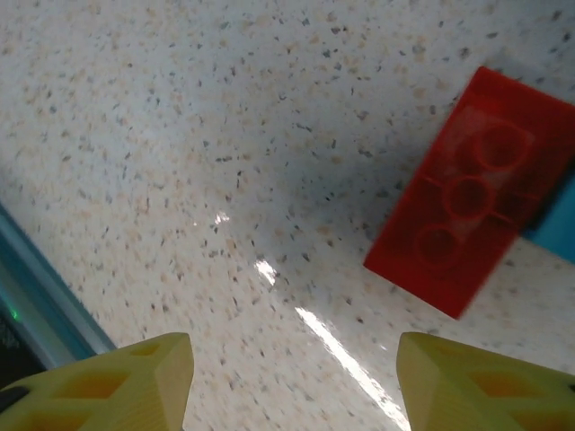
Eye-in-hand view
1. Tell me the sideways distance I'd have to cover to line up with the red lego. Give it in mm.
Right by 48 mm.
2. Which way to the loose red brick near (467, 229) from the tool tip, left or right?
Right.
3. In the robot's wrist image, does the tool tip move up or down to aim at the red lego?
Up.
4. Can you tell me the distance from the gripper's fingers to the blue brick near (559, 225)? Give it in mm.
About 73 mm.
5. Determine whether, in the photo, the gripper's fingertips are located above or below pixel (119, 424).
Above.
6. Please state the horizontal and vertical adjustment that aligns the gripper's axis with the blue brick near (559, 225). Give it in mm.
Right by 64 mm and up by 34 mm.
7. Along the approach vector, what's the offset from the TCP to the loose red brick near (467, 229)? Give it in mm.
About 19 mm.
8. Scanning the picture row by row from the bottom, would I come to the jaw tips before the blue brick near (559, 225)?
Yes.
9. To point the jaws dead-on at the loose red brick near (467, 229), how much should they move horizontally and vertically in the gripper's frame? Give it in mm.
Right by 49 mm and up by 26 mm.
